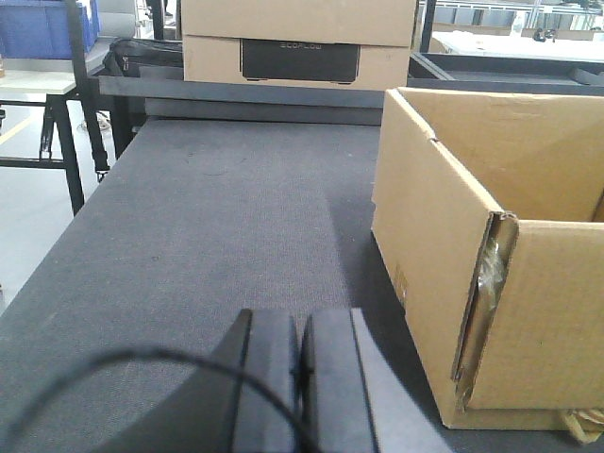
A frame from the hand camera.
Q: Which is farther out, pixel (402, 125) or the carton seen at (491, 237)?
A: Pixel (402, 125) is further.
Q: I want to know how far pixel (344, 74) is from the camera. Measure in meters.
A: The depth is 1.024 meters.
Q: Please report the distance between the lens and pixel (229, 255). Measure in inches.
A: I'd estimate 22.5 inches.
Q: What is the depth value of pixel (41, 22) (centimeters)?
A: The depth is 143.0 centimeters.
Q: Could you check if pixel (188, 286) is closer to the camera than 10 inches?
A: no
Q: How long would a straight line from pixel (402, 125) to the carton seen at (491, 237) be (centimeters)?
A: Around 21.3 centimeters.
